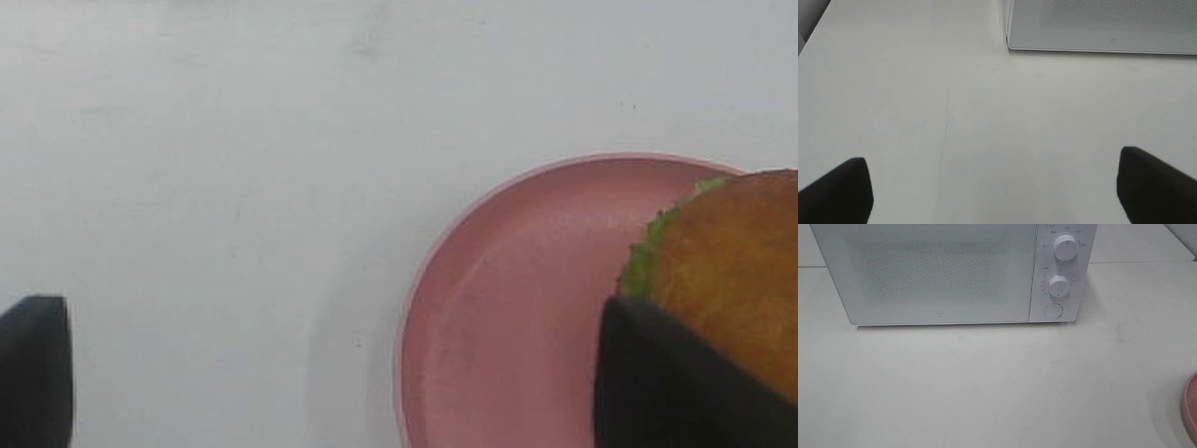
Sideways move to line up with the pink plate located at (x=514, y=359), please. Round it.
Right 8 centimeters.
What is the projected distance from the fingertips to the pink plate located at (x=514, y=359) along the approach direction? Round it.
Approx. 21 centimeters.
